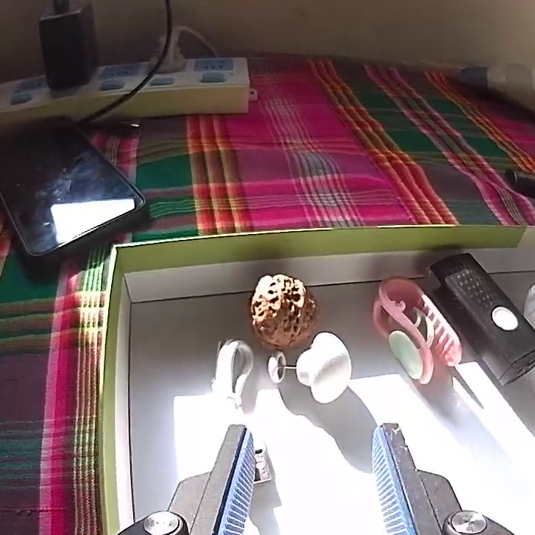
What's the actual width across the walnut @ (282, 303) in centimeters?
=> 2.7
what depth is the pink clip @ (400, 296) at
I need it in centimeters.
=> 20.0
